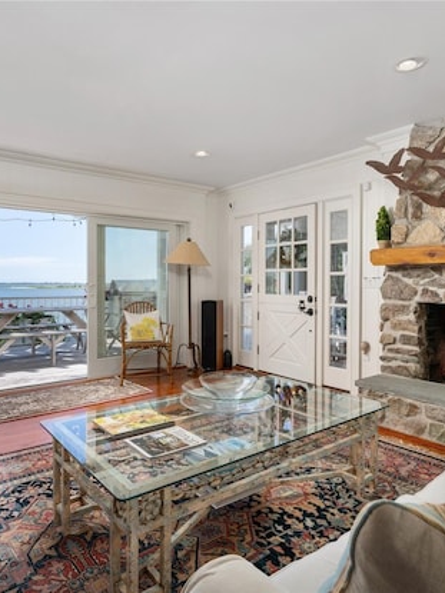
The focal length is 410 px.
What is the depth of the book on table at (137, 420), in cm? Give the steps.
Opposite edges: (95, 428), (165, 415)
Physical size ≈ 34.8 cm
Apparent size = √((165 - 95)² + (428 - 415)²) = 71 px
Depth = focal length · physical size / apparent size = 410 · 34.8 / 71 = 201.0 cm
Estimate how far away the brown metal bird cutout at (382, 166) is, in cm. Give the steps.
Opposite edges: (365, 163), (406, 149)
Physical size ≈ 36.5 cm
Apparent size = √((406 - 365)² + (163 - 149)²) = 43 px
Depth = focal length · physical size / apparent size = 410 · 36.5 / 43 = 348.0 cm
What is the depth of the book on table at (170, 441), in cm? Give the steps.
Opposite edges: (125, 439), (206, 443)
Physical size ≈ 34.4 cm
Apparent size = √((206 - 125)² + (443 - 439)²) = 81 px
Depth = focal length · physical size / apparent size = 410 · 34.4 / 81 = 174.1 cm
